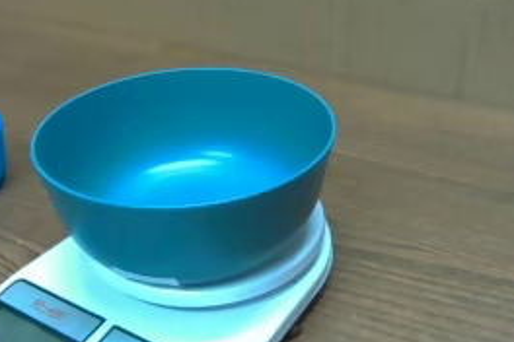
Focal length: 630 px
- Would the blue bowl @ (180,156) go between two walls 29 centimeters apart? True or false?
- True
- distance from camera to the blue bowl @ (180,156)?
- Roughly 432 millimeters from the viewpoint.
